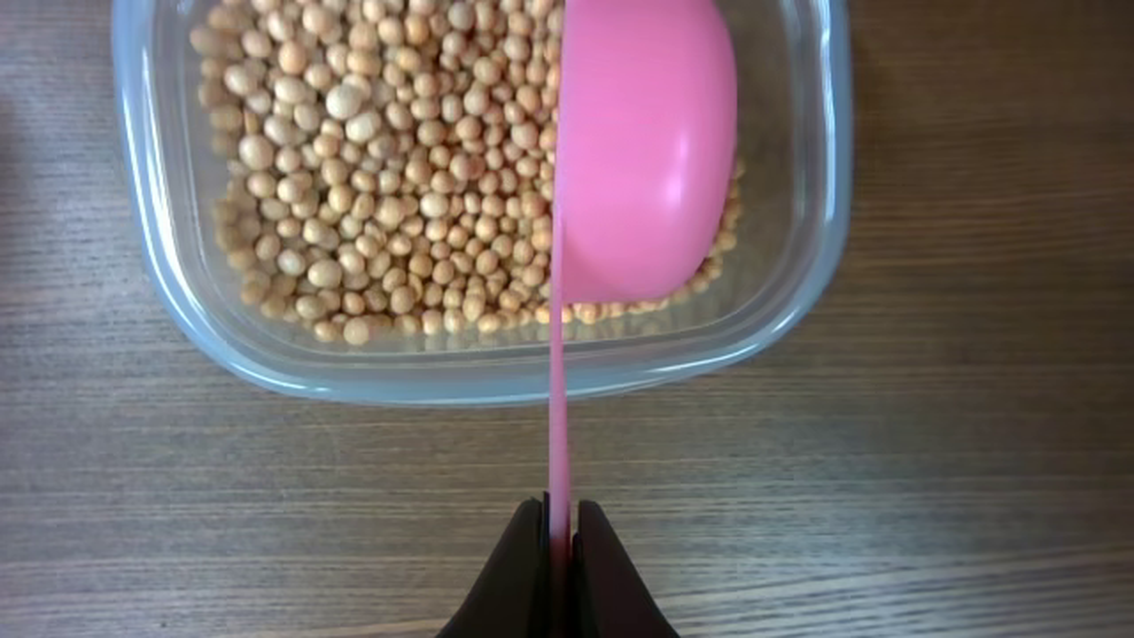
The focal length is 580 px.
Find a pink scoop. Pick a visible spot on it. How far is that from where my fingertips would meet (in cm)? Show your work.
Where the fingertips would meet: pixel (560, 529), depth: about 9.5 cm
Pink scoop: pixel (647, 91), depth: about 10.2 cm
Ahead = object depth - fingertip depth = 10.2 - 9.5 = 0.7 cm
Right of the fingertips: about 1.6 cm
Down from the fingertips: about -7.5 cm
Straight-line distance = sqrt(ahead^2 + right^2 + down^2) = sqrt(0.7^2 + 1.6^2 + (-7.5)^2) = 7.7 cm
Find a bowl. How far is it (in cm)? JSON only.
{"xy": [631, 353], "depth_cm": 13.5}
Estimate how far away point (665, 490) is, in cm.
21.5
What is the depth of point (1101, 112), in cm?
21.5
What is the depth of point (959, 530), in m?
0.228
